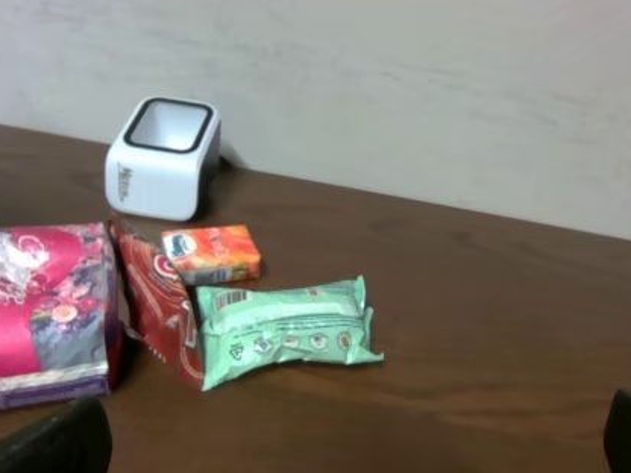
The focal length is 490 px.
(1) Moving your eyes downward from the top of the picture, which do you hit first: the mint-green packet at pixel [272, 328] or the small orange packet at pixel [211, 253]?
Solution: the small orange packet
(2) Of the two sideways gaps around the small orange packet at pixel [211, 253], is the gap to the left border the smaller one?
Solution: yes
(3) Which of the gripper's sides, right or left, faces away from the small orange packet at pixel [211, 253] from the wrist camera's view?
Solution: right
